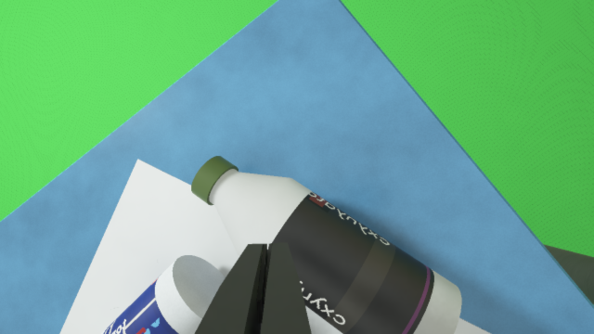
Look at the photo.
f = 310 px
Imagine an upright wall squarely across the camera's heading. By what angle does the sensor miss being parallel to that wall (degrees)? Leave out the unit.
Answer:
78
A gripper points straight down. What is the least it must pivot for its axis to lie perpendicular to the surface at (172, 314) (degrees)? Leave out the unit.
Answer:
1
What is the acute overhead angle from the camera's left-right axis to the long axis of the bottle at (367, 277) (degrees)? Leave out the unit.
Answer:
33
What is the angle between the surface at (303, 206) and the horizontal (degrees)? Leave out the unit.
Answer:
47
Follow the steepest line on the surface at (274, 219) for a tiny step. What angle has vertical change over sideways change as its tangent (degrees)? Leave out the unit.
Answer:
14
